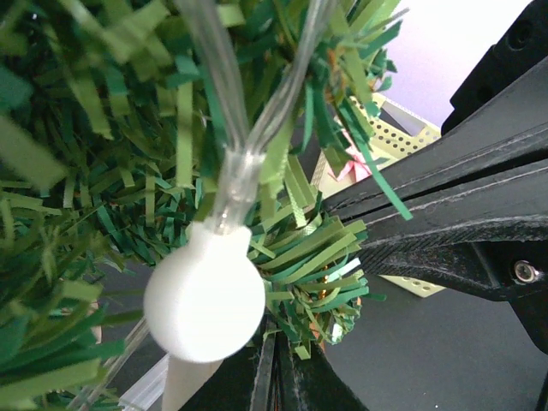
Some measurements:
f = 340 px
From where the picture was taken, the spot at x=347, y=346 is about 34.7 centimeters away.
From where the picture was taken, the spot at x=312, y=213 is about 7.7 centimeters away.
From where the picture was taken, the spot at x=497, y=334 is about 43.9 centimeters away.
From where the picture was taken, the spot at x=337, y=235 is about 7.6 centimeters away.
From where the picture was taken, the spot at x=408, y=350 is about 37.2 centimeters away.
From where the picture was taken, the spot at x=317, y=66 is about 3.8 centimeters away.
